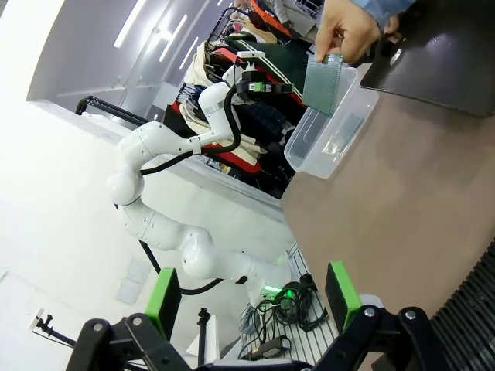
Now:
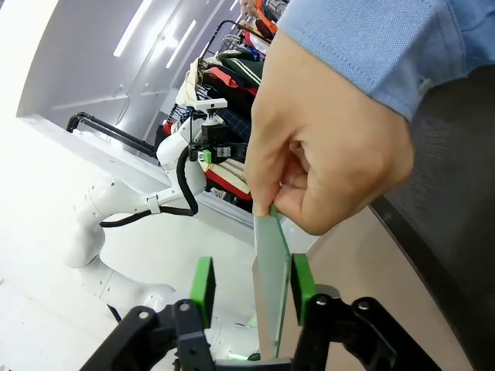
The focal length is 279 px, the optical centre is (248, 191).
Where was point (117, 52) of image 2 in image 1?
[117, 43]
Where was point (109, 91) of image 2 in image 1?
[108, 82]
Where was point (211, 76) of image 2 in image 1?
[218, 57]
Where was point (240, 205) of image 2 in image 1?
[244, 180]
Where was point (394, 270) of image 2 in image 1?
[411, 150]
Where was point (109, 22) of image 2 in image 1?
[112, 12]
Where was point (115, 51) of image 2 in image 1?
[115, 42]
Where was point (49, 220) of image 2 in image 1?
[58, 202]
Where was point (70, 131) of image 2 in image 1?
[79, 113]
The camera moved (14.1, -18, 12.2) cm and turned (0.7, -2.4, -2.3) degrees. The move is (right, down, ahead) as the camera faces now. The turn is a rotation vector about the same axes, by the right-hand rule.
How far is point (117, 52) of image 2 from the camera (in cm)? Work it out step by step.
In image 1: (117, 43)
Lens distortion: too large to triangulate
Estimated depth ≈ 263.4 cm
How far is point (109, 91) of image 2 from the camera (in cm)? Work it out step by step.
In image 1: (108, 82)
Lens distortion: too large to triangulate
Estimated depth ≈ 310.3 cm
